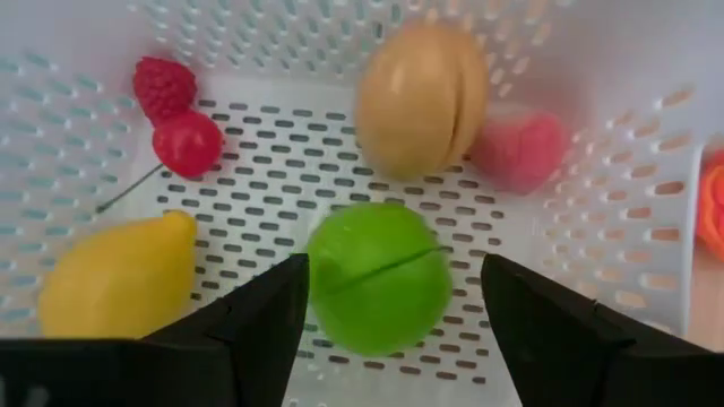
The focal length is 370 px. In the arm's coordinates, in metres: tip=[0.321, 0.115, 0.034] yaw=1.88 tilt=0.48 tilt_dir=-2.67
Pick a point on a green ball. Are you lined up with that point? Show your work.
Green ball: at (377, 277)
Spot straight below the gripper: (399, 270)
Error right in the picture ≈ -0.006 m
Error up in the picture ≈ -0.002 m
Picture right, in the arm's axes = (cos(yaw), sin(yaw)) = (cos(1.88), sin(1.88)) = (-0.304, 0.953)
Picture up, in the arm's axes = (-sin(yaw), cos(yaw)) = (-0.953, -0.304)
Move = error right × picture right + error up × picture up = -0.006 × (-0.304, 0.953) + (-0.002) × (-0.953, -0.304) = (0.004, -0.005) m
New position = tip + move = (0.321, 0.115) + (0.004, -0.005) = (0.325, 0.110) m
Length of the move = √(0.004² + (-0.005)²) = 0.006 m
Lined up (within 0.02 m)? 0.006 < 0.02, so yes
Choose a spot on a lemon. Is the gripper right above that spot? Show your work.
Lemon: at (119, 278)
Spot straight below the gripper: (399, 270)
Error right in the picture ≈ -0.091 m
Error up in the picture ≈ -0.003 m
Picture right, in the arm's axes = (cos(yaw), sin(yaw)) = (cos(1.88), sin(1.88)) = (-0.304, 0.953)
Picture up, in the arm's axes = (-sin(yaw), cos(yaw)) = (-0.953, -0.304)
Move = error right × picture right + error up × picture up = -0.091 × (-0.304, 0.953) + (-0.003) × (-0.953, -0.304) = (0.031, -0.086) m
New position = tip + move = (0.321, 0.115) + (0.031, -0.086) = (0.352, 0.029) m
Length of the move = √(0.031² + (-0.086)²) = 0.091 m
Lined up (within 0.02 m)? 0.091 ≥ 0.02, so no
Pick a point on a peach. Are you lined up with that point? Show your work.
Peach: at (421, 98)
Spot straight below the gripper: (399, 270)
Error right in the picture ≈ 0.009 m
Error up in the picture ≈ 0.053 m
Picture right, in the arm's axes = (cos(yaw), sin(yaw)) = (cos(1.88), sin(1.88)) = (-0.304, 0.953)
Picture up, in the arm's axes = (-sin(yaw), cos(yaw)) = (-0.953, -0.304)
Move = error right × picture right + error up × picture up = 0.009 × (-0.304, 0.953) + 0.053 × (-0.953, -0.304) = (-0.053, -0.008) m
New position = tip + move = (0.321, 0.115) + (-0.053, -0.008) = (0.268, 0.107) m
Length of the move = √((-0.053)² + (-0.008)²) = 0.054 m
Lined up (within 0.02 m)? 0.054 ≥ 0.02, so no
